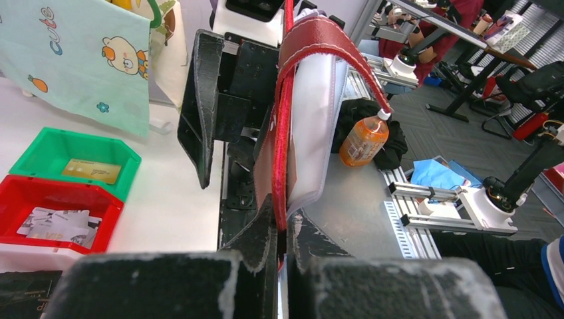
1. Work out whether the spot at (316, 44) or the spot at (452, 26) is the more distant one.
It's the spot at (452, 26).
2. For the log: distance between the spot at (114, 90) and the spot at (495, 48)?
About 335.4 cm, straight-line.
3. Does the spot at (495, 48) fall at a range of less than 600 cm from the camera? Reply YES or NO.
YES.
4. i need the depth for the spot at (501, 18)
Roughly 277.7 cm from the viewpoint.
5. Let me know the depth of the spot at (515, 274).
About 86.8 cm from the camera.
